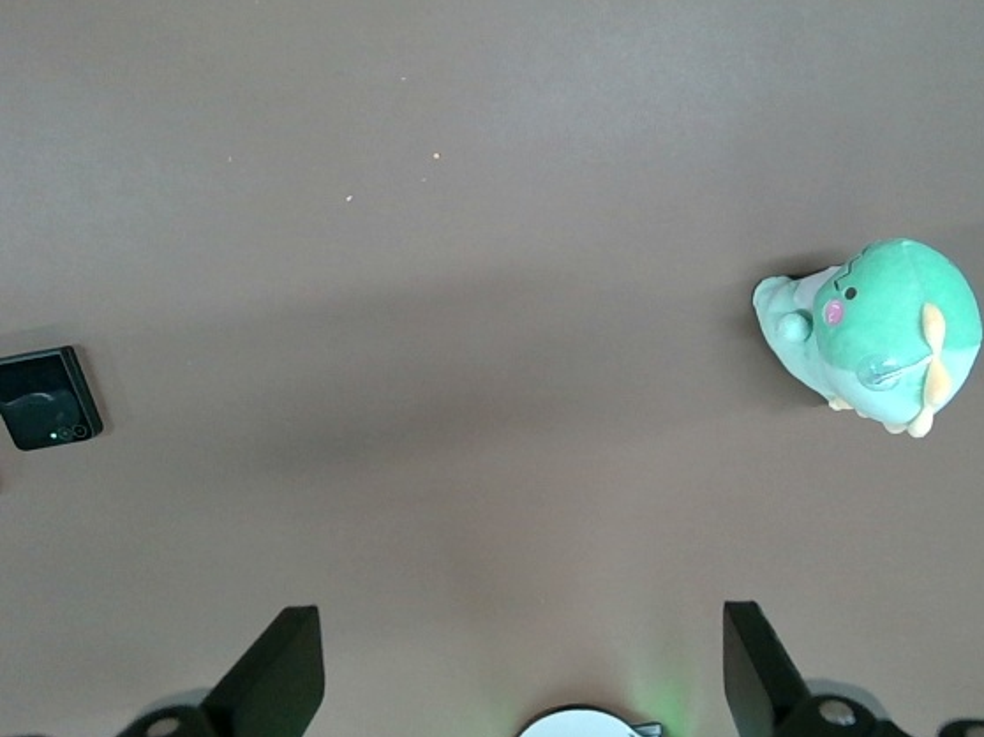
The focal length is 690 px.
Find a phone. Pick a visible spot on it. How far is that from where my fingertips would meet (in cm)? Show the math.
Where the fingertips would meet: pixel (523, 616), depth ≈ 16.4 cm
Phone: pixel (48, 397), depth ≈ 58.3 cm
Ahead = object depth - fingertip depth = 58.3 - 16.4 = 41.9 cm
Right of the fingertips ≈ -43.8 cm
Down from the fingertips ≈ -3.4 cm
Straight-line distance = sqrt(ahead^2 + right^2 + down^2) = sqrt(41.9^2 + (-43.8)^2 + (-3.4)^2) = 60.7 cm
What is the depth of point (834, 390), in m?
0.496
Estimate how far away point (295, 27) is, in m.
0.525
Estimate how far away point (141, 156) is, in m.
0.546
